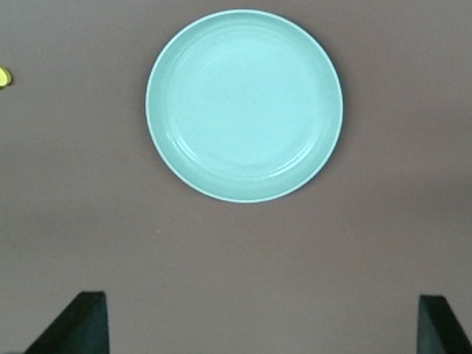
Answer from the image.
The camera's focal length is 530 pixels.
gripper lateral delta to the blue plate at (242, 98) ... left 1.9in
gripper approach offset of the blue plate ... 15.5in
